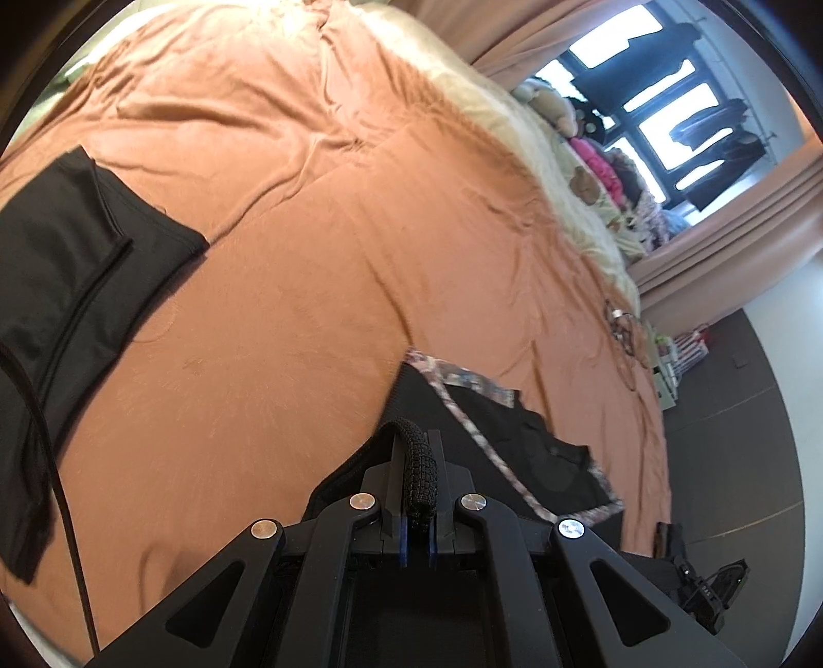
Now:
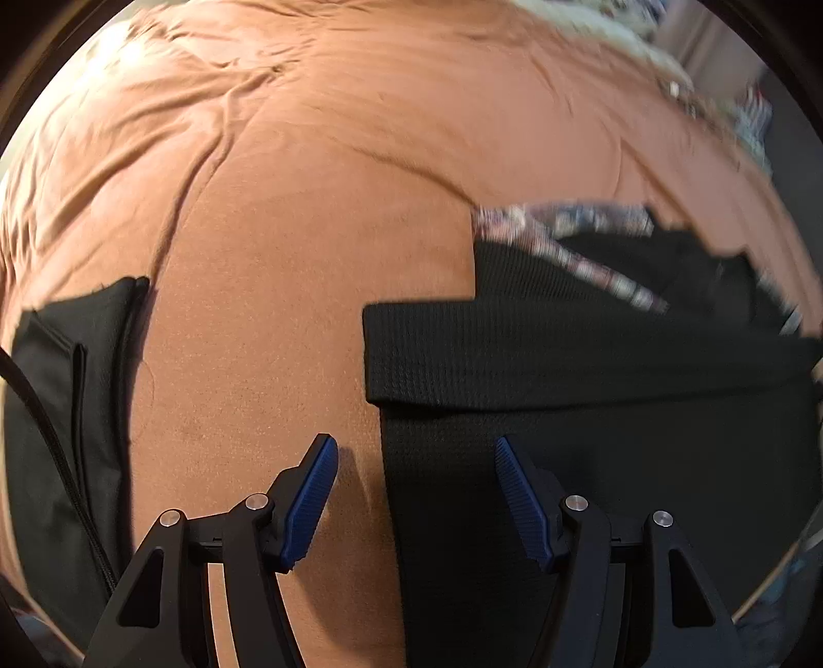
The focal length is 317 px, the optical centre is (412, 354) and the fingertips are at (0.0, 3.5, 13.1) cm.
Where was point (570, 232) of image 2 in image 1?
[456, 384]
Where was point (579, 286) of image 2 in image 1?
[446, 413]
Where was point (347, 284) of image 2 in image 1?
[324, 346]
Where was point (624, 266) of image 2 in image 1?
[477, 416]
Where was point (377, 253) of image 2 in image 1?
[348, 338]
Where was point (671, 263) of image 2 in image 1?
[513, 429]
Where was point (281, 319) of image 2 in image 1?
[280, 340]
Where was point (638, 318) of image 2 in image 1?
[468, 448]
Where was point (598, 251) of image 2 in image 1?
[466, 402]
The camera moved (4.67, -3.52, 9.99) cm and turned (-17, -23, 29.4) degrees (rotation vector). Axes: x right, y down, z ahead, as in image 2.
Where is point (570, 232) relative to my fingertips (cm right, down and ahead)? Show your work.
Match in image 1: (456, 384)
Lens distortion: too large to triangulate
Estimated depth ≈ 17.2 cm
Right of the camera ≈ 10.0 cm
Down from the camera ≈ -7.8 cm
Offset = (right, down, depth) - fingertips = (10.0, -7.8, 17.2) - (0.0, 3.5, 13.1) = (10.0, -11.3, 4.1) cm
Would closing now pinch that exact spot? no
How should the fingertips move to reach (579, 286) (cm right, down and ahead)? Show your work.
Match in image 1: (446, 413)
Lens distortion: too large to triangulate
Estimated depth ≈ 16.0 cm
Right of the camera ≈ 9.5 cm
Down from the camera ≈ -3.9 cm
Offset = (right, down, depth) - fingertips = (9.5, -3.9, 16.0) - (0.0, 3.5, 13.1) = (9.5, -7.4, 2.9) cm
Would closing now pinch that exact spot? no
